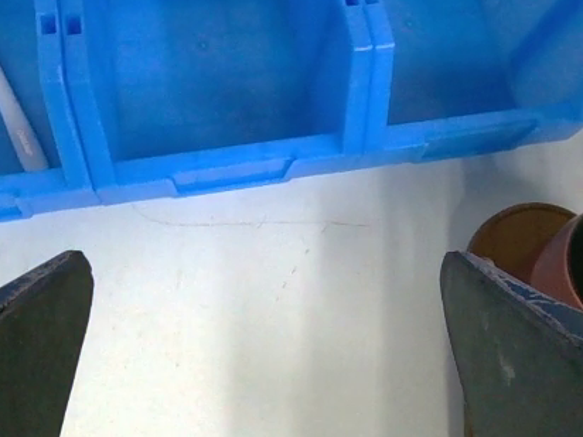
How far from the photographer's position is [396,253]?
39.8cm

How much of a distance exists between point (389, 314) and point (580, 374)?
11.96 inches

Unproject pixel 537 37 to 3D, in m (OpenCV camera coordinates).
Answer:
(0.162, -0.120, 0.403)

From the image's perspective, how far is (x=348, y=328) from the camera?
0.379 meters

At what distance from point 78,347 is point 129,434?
0.752 feet

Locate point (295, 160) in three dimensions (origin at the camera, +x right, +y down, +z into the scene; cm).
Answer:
(0.2, -3.4, 35.3)

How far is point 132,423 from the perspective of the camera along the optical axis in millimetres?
347

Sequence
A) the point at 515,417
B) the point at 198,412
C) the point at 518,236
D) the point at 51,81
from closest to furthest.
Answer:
the point at 515,417 → the point at 51,81 → the point at 198,412 → the point at 518,236

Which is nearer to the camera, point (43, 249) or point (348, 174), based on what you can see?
point (43, 249)

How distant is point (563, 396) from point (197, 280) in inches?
11.90

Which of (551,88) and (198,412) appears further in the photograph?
(551,88)

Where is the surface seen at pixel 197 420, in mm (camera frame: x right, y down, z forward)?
(-54, 116, 352)

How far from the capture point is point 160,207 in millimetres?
386

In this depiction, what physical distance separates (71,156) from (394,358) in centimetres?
22.2

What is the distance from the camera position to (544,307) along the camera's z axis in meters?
0.107

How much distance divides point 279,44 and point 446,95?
0.125 m

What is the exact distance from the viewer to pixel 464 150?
1.325 feet

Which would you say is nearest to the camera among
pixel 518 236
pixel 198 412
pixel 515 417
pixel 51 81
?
pixel 515 417

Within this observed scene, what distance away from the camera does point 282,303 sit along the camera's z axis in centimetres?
37.8

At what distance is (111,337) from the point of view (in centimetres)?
35.9

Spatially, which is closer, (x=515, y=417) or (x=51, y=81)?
(x=515, y=417)

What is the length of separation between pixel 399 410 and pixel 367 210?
12.6 centimetres

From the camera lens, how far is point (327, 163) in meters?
0.367
